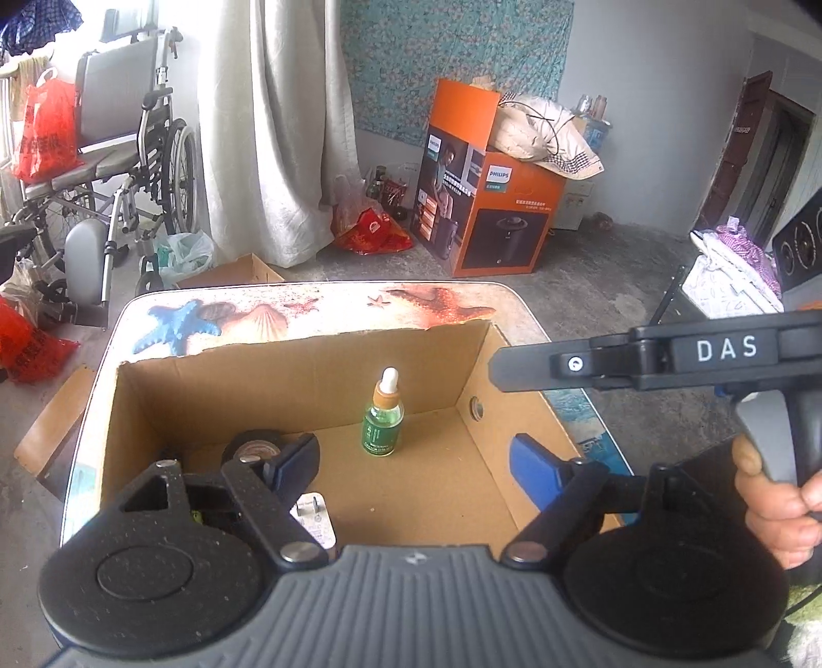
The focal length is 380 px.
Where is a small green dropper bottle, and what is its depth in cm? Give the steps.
Pixel: (384, 416)
Opposite edges: (368, 407), (403, 416)
Size in the image = √((403 − 368)² + (416 − 407)²) = 36 px
Actual size ≈ 3.0 cm
Distance from the camera = focal length × actual size / size in the image = 380 × 3.0 / 36 = 31.7 cm
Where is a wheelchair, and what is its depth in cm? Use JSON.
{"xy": [132, 89], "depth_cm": 89.2}
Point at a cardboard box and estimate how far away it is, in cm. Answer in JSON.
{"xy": [483, 209], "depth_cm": 129.0}
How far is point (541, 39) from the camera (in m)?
1.43
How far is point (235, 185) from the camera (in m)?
1.05
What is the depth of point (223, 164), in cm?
97.8
